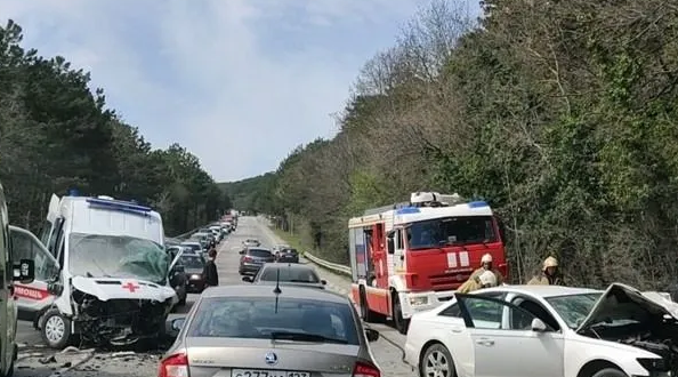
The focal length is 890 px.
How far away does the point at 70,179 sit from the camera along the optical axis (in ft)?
167

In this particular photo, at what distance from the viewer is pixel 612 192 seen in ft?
66.6

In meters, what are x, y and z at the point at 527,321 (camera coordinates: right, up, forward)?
(2.27, -1.60, 10.59)

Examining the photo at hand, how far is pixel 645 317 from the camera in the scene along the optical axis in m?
9.97

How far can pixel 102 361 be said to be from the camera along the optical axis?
46.0 ft

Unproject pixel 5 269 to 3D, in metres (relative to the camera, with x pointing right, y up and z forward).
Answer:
(-3.97, -0.96, 10.49)

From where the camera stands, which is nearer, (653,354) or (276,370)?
(276,370)

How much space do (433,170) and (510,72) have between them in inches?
205

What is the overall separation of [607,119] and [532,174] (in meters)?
8.20

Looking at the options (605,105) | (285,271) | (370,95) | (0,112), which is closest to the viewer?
(605,105)

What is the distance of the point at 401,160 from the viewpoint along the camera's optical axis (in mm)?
38791

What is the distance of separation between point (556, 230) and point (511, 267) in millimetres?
3917

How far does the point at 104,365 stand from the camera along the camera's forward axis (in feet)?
44.7

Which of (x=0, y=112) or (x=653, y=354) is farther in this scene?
(x=0, y=112)

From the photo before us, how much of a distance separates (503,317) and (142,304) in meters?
6.97

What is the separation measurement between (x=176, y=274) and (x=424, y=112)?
17793 millimetres

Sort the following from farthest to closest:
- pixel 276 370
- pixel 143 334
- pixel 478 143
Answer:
pixel 478 143 → pixel 143 334 → pixel 276 370

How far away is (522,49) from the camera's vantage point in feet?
87.8

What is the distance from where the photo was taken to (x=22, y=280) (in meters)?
11.8

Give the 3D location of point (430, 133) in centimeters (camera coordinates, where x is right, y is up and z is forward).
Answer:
(368, 221, 3554)

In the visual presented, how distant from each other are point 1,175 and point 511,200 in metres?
27.8

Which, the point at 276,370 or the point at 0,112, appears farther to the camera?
the point at 0,112

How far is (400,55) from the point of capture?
180ft
